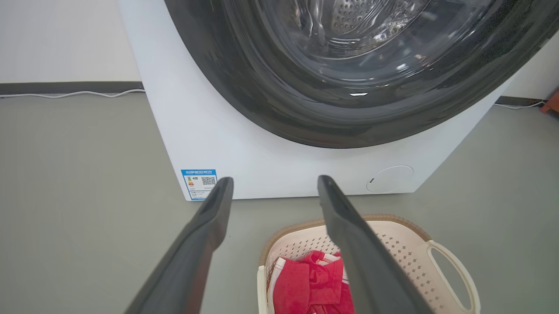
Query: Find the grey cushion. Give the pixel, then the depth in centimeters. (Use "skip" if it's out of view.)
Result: skip
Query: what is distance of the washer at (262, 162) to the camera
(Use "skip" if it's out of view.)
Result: 39.1 cm
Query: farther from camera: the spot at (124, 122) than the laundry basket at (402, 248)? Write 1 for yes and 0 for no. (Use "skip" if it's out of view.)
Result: 1
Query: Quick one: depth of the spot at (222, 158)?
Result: 37.9 cm
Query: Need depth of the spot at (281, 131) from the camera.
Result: 32.3 cm
